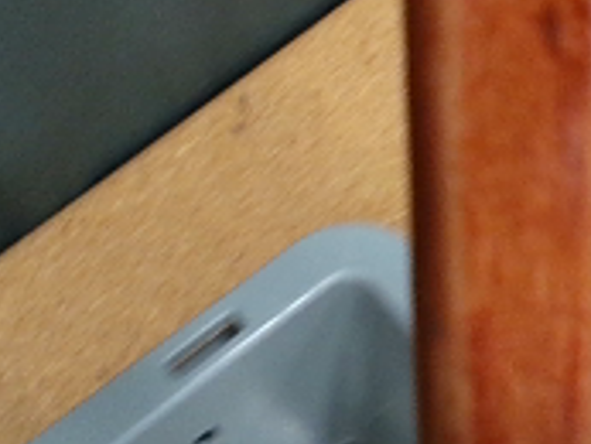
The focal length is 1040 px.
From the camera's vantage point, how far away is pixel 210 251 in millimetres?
448

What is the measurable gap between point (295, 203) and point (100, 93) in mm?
92

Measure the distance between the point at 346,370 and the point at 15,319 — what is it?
184 millimetres

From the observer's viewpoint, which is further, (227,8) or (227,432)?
(227,8)

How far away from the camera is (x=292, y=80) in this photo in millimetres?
484

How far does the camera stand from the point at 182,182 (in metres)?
0.464

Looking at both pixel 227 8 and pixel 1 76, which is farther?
pixel 227 8

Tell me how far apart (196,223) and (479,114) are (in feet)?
1.288

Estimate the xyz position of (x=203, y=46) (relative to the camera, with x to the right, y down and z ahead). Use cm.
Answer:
(-4.0, -7.7, 46.1)

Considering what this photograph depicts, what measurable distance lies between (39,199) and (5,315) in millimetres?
50

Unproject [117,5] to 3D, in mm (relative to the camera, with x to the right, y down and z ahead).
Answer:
(-67, -83, 407)

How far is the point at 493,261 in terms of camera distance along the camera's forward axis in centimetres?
6.8

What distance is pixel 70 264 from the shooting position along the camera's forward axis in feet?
1.478

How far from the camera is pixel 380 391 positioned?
0.321 metres

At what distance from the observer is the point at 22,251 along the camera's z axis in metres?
0.455

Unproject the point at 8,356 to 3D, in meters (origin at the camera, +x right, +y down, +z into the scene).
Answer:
(-0.113, 0.054, 0.435)

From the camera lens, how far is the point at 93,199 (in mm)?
463

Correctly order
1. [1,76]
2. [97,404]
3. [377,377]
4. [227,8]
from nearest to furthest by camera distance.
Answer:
1. [97,404]
2. [377,377]
3. [1,76]
4. [227,8]

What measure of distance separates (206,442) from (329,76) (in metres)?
0.240

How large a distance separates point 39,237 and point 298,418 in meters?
0.183

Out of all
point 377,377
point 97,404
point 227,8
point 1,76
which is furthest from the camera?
point 227,8

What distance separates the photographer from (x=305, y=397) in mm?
311

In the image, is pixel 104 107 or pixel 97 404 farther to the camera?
pixel 104 107
